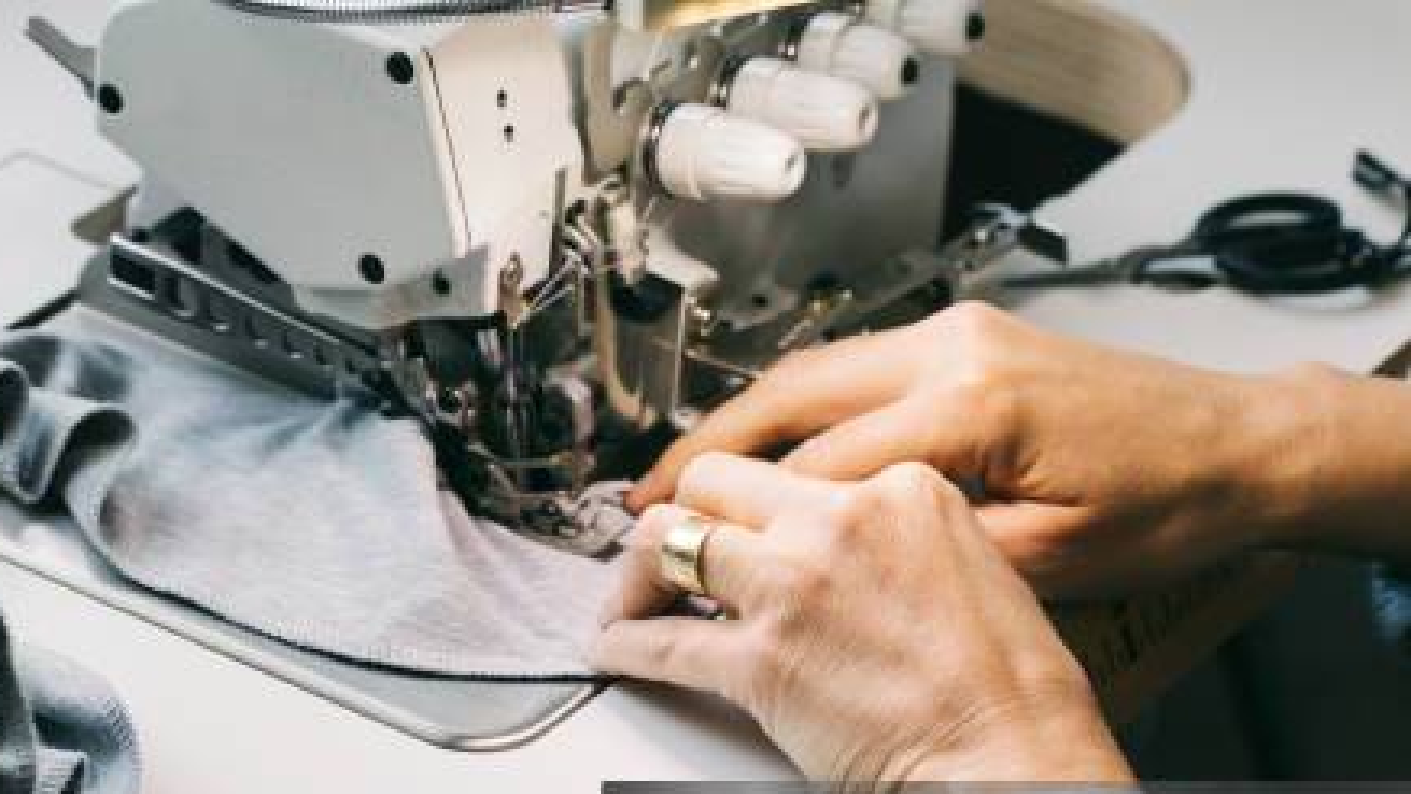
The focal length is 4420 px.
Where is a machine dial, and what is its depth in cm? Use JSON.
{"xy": [724, 156], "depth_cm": 121.8}
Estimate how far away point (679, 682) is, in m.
1.17
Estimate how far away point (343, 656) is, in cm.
119.1
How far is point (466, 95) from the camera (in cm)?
117.3
